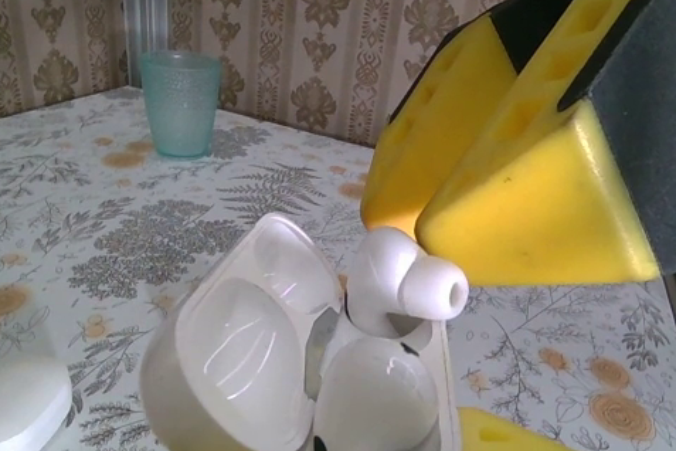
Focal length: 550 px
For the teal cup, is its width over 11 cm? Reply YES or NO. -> NO
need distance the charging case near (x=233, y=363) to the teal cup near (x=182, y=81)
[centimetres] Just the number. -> 52.7
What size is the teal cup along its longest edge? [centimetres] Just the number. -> 11.3
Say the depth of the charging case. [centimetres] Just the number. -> 6.4
